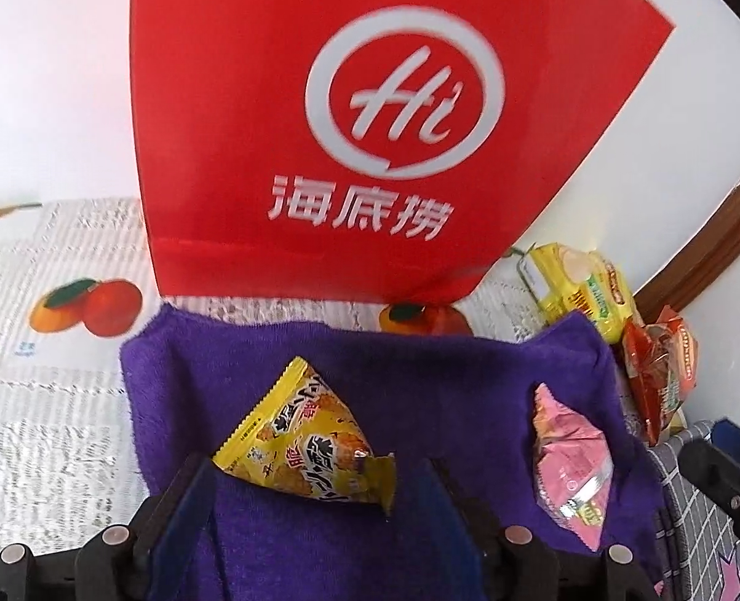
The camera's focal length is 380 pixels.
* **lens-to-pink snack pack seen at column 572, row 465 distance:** 18.8 centimeters
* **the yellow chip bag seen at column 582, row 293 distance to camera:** 31.2 centimeters
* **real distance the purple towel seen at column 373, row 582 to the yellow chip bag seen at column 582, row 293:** 29.3 centimeters
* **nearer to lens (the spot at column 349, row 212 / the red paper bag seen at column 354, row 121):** the red paper bag seen at column 354, row 121
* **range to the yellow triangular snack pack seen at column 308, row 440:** 14.5 centimeters
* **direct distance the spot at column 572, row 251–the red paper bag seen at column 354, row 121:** 28.4 centimeters
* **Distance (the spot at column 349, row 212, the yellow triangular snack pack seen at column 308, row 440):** 11.3 centimeters
